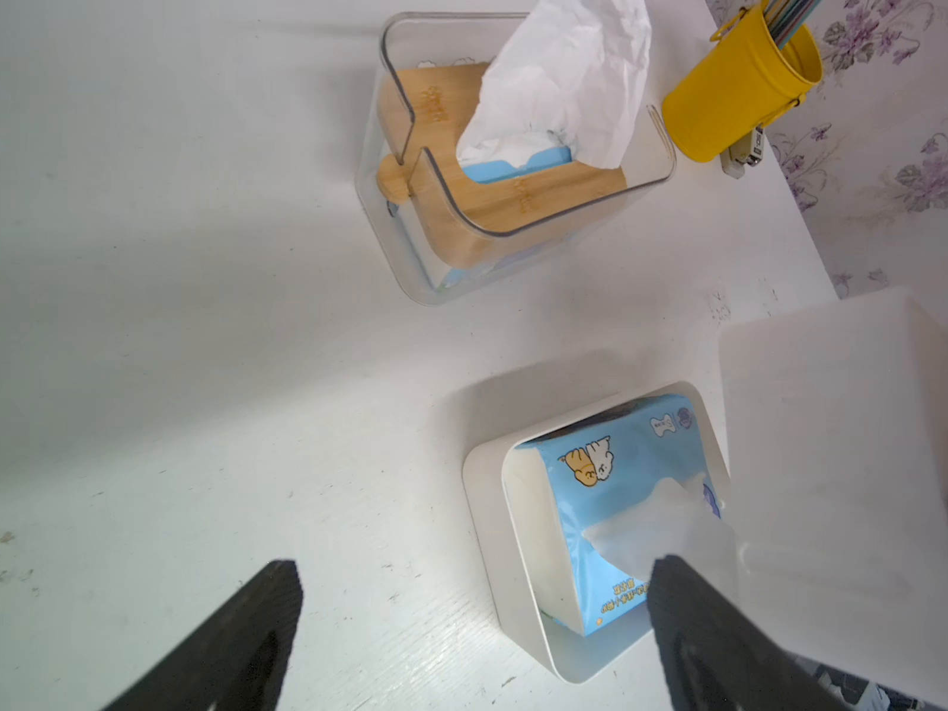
**Q: how far are the fingertips from the tissue pack at 589,472?
Options: 24 centimetres | 9 centimetres | 15 centimetres | 6 centimetres**
15 centimetres

